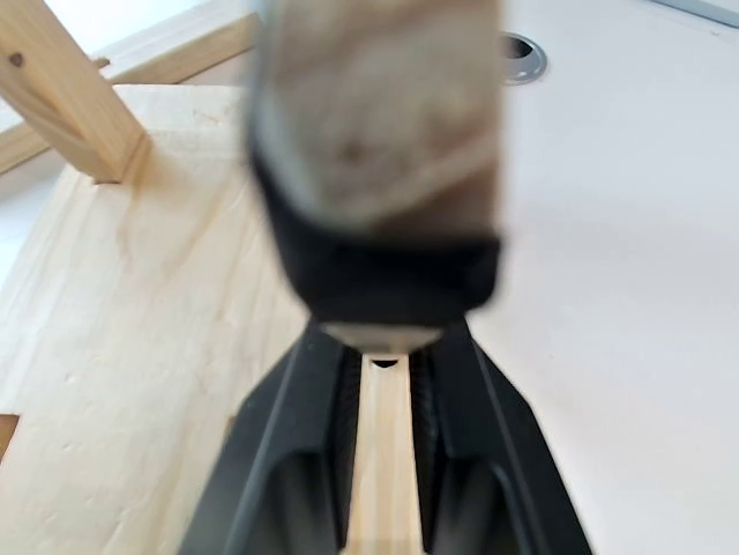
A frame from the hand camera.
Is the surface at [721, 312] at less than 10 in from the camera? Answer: yes
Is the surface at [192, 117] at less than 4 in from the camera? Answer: no
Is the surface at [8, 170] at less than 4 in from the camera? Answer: no
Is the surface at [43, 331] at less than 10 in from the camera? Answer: yes
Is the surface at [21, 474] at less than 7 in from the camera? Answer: yes
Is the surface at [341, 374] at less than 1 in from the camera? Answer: no
